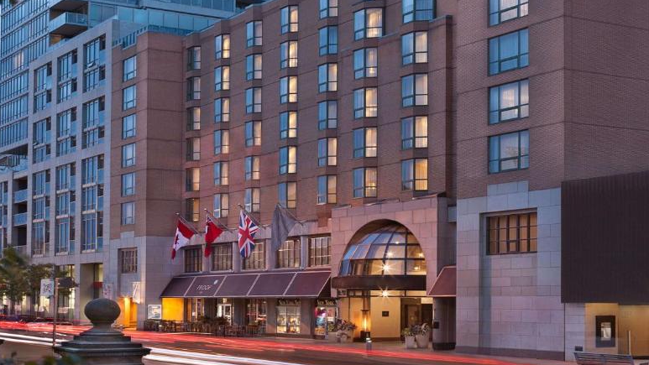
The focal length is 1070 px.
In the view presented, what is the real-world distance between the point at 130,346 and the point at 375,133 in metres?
55.1

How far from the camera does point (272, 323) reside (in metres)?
76.0

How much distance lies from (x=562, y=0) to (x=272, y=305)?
34393 millimetres

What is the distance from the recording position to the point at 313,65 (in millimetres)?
73027

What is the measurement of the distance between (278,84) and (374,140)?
1279cm

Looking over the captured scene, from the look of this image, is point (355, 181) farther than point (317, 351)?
Yes

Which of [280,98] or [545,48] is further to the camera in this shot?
[280,98]

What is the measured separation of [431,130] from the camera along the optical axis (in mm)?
62408

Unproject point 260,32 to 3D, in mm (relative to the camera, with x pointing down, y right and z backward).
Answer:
(-11223, -4766, -79772)

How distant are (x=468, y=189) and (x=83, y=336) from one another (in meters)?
44.2

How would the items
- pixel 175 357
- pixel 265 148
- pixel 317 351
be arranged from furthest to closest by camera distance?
1. pixel 265 148
2. pixel 317 351
3. pixel 175 357

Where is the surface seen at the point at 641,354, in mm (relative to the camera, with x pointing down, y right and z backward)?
(7780, 14334, -48853)

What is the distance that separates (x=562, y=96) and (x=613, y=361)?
14.2 metres

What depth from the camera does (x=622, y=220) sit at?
46779 millimetres

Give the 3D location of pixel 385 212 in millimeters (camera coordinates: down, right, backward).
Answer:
(1771, 3586, -62813)

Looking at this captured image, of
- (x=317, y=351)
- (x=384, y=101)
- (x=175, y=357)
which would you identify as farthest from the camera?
(x=384, y=101)

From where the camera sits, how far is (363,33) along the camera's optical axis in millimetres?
67698

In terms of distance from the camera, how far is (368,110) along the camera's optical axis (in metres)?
67.3

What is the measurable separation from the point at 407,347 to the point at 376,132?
47.7 feet

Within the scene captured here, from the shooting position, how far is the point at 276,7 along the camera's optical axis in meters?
77.6

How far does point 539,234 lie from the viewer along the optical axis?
5065 cm

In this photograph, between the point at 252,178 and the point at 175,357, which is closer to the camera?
the point at 175,357

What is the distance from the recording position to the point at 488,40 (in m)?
54.7
